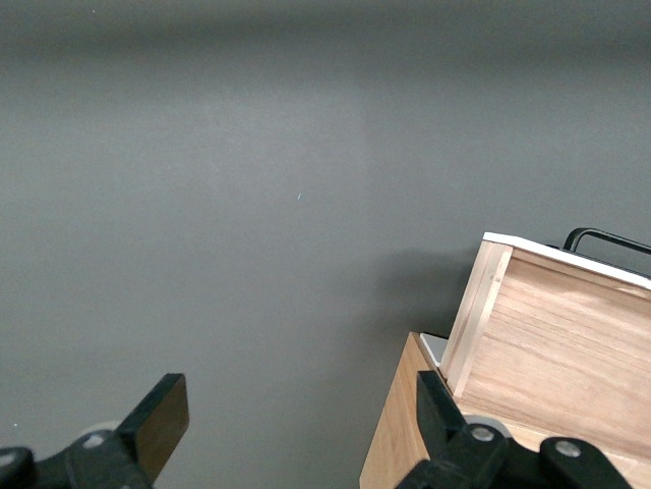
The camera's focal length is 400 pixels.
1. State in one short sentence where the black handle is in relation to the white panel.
The black handle is on the outer face of the white panel.
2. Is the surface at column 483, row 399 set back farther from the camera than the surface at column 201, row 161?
No.
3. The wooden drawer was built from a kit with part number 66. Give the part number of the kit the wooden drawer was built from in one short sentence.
The wooden drawer's kit has part number 66.
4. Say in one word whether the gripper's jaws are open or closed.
Open
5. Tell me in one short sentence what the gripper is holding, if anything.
The gripper isn't holding anything.
